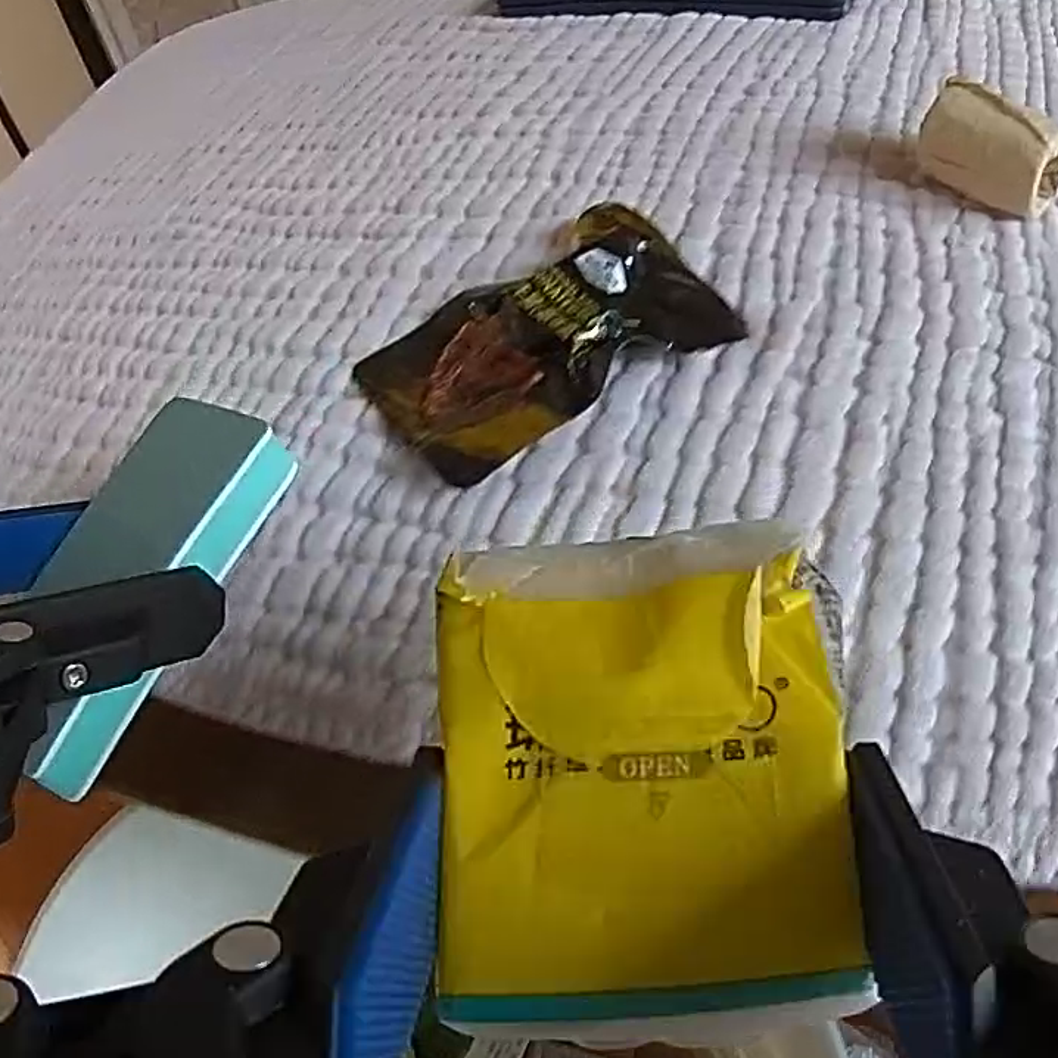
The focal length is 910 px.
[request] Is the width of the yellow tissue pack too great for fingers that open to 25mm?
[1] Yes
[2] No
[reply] [1]
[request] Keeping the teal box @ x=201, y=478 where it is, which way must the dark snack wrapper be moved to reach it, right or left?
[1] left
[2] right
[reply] [1]
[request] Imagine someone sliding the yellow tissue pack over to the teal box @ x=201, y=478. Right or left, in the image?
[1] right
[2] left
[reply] [2]
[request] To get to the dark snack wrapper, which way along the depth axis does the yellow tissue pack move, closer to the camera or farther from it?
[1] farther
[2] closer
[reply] [1]
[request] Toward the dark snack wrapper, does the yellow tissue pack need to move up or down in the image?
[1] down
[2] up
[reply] [2]
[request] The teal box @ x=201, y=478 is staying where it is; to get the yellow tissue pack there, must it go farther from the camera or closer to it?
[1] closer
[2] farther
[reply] [2]
